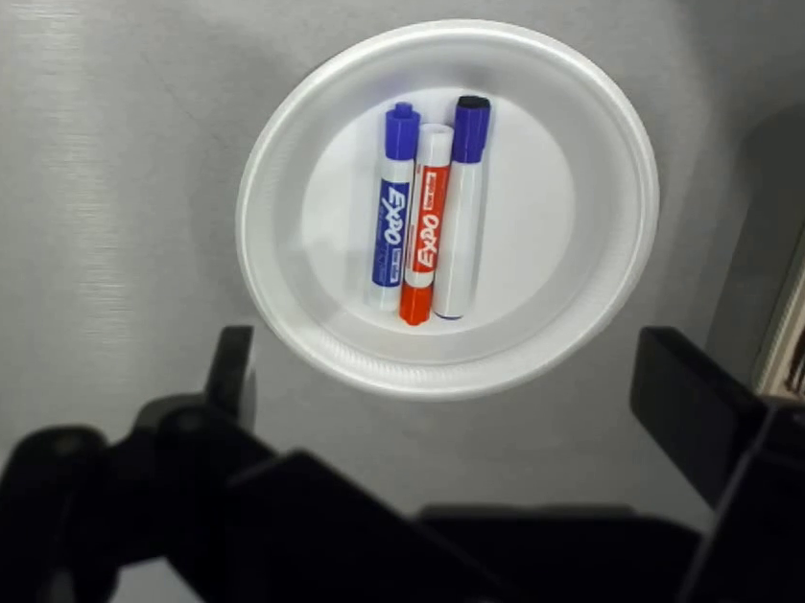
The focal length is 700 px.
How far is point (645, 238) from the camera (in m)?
0.378
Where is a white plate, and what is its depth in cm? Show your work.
Location: (532, 220)
Edges: (235, 209), (657, 209)
Size in the image = 657 - 235 = 422 px
Actual size ≈ 22.3 cm
Distance = focal length × actual size / size in the image = 700 × 22.3 / 422 = 37.0 cm
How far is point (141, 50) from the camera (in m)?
0.365
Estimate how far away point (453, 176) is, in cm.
38.6
